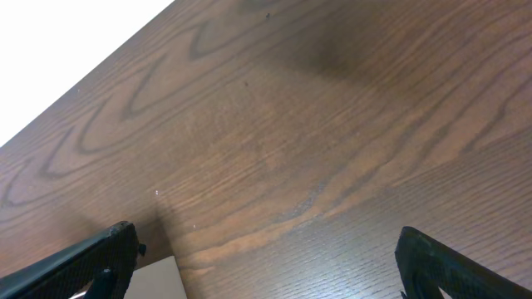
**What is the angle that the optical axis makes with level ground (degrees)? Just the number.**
69

